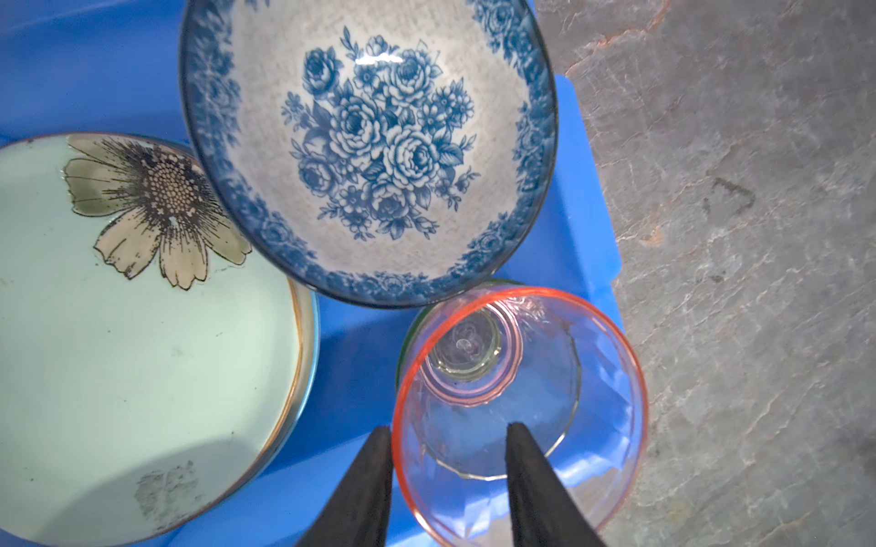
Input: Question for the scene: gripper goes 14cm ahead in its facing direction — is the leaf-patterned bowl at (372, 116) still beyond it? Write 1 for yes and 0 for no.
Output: 0
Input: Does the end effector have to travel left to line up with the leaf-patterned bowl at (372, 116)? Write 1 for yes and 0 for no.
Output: 1
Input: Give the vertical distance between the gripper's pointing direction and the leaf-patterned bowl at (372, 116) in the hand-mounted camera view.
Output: Up: 8.3cm
